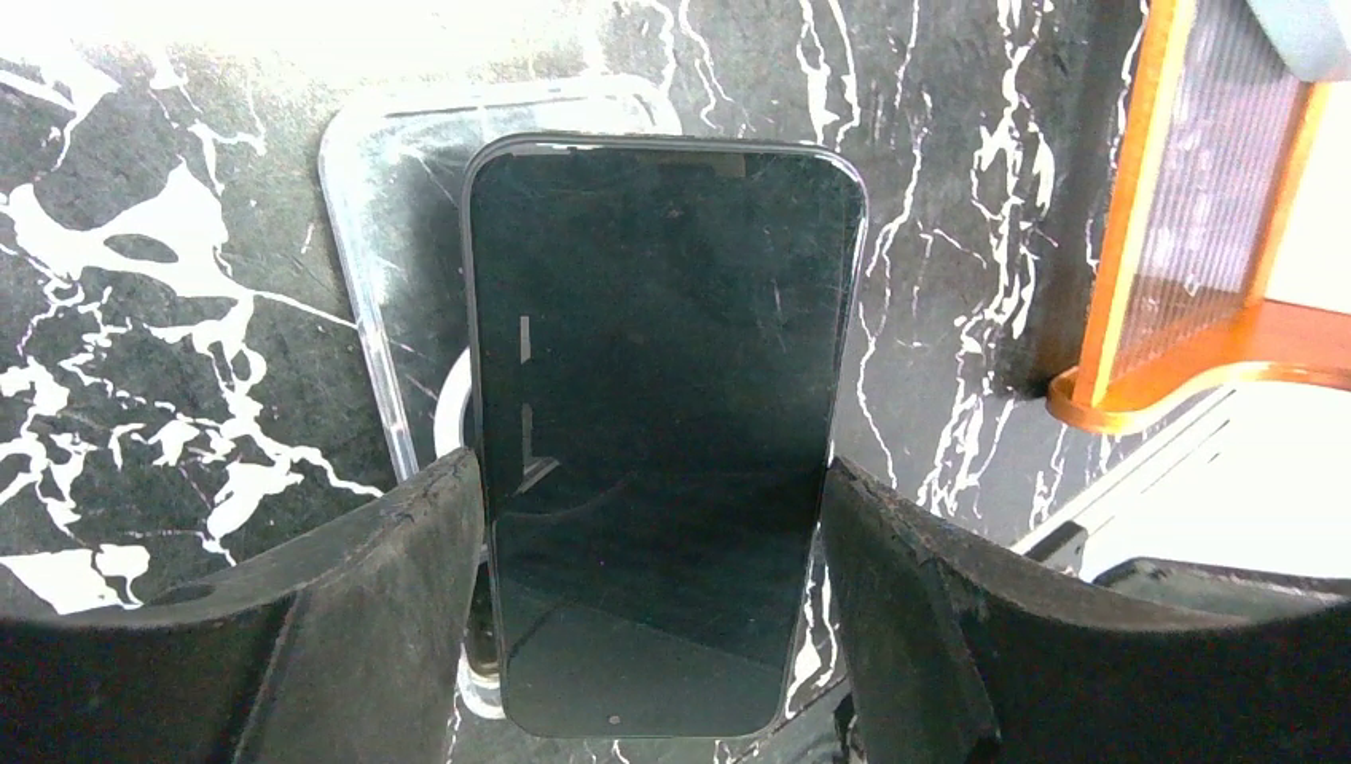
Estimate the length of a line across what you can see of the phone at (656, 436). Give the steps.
Actual size ~ 6.9 cm
Endpoints: (478, 436), (829, 436)
Size in the image = 829 - 478 = 351 px
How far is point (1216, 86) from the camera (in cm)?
28.2
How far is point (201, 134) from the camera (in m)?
0.11
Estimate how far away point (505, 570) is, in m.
0.14
